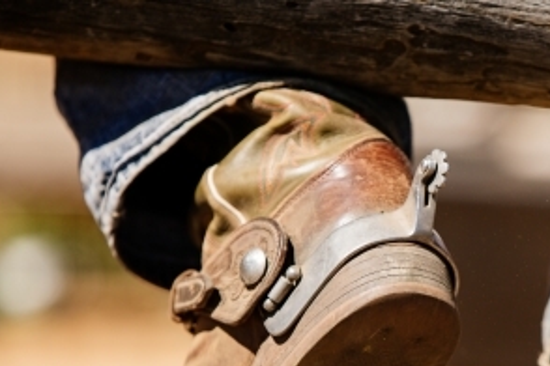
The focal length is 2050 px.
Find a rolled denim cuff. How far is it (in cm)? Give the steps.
Position in the image: (159, 135)
Edge pixels: (85, 187), (395, 98)
Size in the image = sqrt((395 - 85)**2 + (187 - 98)**2) = 323 px
Actual size ~ 13.3 cm
Distance from the camera = focal length * actual size / size in the image = 2050 * 13.3 / 323 = 84.4 cm
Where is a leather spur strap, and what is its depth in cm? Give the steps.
Position in the image: (232, 275)
Edge pixels: (178, 320), (283, 232)
Size in the image = sqrt((283 - 178)**2 + (320 - 232)**2) = 137 px
Actual size ~ 5.3 cm
Distance from the camera = focal length * actual size / size in the image = 2050 * 5.3 / 137 = 79.3 cm
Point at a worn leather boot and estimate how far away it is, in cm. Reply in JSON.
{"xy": [296, 322], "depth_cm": 77.2}
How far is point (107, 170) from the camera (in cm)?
83.4
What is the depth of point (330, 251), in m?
0.772
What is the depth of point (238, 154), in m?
0.820
